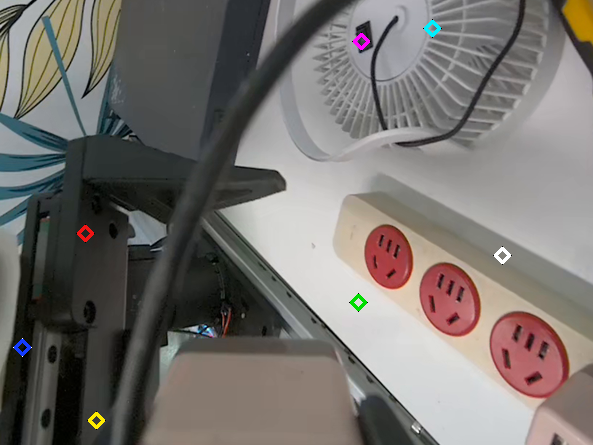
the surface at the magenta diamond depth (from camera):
27.5cm
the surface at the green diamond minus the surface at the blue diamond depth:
21.2cm
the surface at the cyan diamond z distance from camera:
24.4cm
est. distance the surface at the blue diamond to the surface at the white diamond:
24.9cm
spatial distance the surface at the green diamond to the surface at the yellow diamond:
22.9cm
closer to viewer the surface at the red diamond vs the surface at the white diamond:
the surface at the red diamond
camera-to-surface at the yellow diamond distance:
19.4cm
